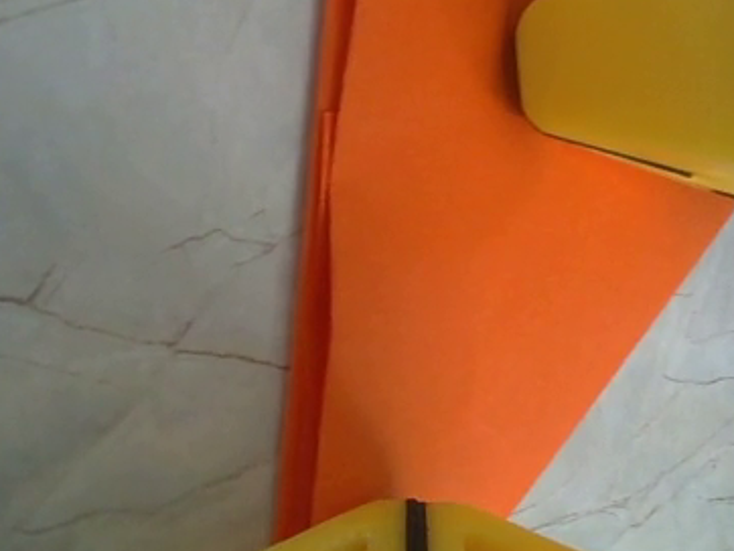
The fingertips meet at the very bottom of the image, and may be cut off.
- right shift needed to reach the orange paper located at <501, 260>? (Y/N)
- Y
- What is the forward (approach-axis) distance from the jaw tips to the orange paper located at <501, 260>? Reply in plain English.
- The forward offset of the orange paper located at <501, 260> from the gripper's fingertips along the tool axis is 2.7cm.
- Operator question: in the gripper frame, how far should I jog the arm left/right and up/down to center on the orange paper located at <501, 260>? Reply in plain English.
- To line the gripper up with the orange paper located at <501, 260> in its own frame, it should move 1.1cm right and 2.4cm up.
